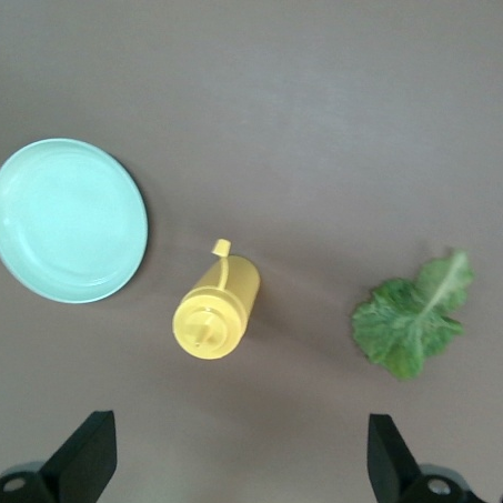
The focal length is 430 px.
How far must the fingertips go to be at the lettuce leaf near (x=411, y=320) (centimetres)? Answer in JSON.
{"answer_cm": 38.7}

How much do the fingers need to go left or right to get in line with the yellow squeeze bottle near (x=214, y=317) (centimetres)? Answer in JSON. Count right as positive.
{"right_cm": -3.8}

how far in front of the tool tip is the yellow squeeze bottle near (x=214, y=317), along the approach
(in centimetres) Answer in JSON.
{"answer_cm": 20.2}

